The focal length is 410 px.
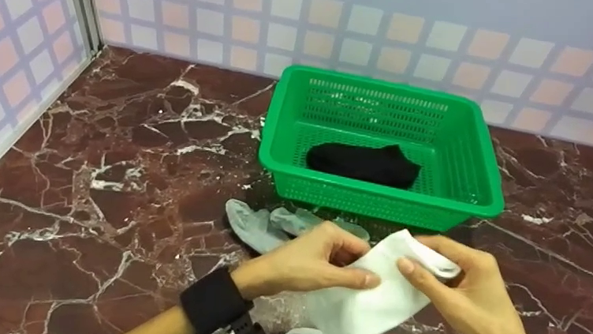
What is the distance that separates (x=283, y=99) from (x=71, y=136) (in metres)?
0.378

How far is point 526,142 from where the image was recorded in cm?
87.0

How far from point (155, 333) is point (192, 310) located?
0.126 feet

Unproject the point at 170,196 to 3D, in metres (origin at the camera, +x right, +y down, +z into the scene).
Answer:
(-0.200, 0.047, 0.646)

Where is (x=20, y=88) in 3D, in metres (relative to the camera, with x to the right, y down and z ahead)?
(-0.521, -0.148, 0.743)

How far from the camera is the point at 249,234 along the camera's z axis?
607mm

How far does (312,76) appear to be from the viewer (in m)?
0.758

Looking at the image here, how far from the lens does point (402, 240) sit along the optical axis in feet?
1.403

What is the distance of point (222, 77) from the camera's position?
882 mm

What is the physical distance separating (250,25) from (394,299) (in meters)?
0.638

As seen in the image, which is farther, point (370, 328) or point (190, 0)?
point (190, 0)

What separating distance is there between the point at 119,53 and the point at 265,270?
692 millimetres

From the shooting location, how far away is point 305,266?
1.346ft

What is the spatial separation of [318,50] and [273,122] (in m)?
0.300

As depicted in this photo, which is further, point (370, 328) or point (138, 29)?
point (138, 29)

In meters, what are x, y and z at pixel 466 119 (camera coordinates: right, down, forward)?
(0.291, -0.082, 0.737)

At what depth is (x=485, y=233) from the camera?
27.43 inches

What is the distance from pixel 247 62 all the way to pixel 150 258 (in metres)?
0.511

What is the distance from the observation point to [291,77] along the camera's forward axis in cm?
72.6

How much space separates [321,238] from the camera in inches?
16.90
